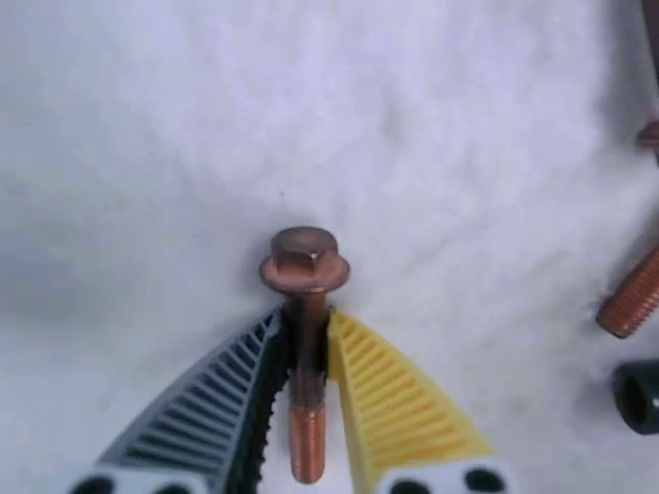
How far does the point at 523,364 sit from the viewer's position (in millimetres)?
132

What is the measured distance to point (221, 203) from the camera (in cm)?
11.9

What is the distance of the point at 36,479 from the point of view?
149mm

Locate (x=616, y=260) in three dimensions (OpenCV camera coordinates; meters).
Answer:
(0.074, 0.003, 0.121)

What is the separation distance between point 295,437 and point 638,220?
107 mm

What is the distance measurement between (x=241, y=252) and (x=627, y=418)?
0.377 feet

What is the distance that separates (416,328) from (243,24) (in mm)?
88

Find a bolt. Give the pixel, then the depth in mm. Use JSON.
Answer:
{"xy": [306, 270], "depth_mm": 108}

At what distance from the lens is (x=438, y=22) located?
0.342ft

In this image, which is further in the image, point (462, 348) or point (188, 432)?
point (462, 348)

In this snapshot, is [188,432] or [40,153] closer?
[188,432]

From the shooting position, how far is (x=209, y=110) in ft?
0.365

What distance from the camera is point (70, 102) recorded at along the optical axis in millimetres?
111

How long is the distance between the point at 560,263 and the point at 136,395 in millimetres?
125

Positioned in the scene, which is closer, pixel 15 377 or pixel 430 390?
pixel 430 390

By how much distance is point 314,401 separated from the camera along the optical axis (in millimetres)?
125

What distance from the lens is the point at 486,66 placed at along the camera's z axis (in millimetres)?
107

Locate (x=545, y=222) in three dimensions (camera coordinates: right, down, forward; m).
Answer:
(0.054, -0.007, 0.119)
